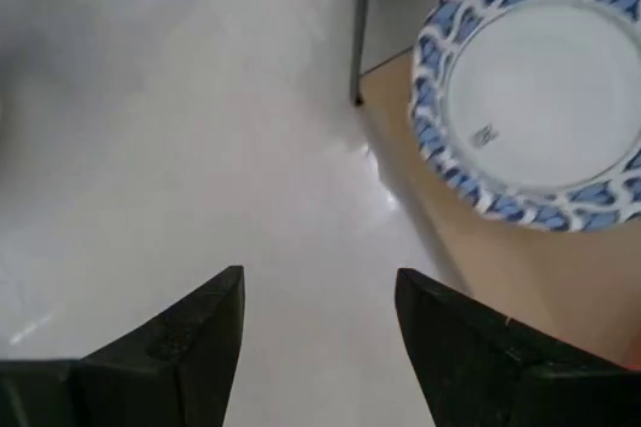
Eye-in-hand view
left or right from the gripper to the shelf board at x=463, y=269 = right
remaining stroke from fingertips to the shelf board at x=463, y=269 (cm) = 18.3
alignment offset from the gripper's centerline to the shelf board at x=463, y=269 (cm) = right: 13.5, down: 9.6
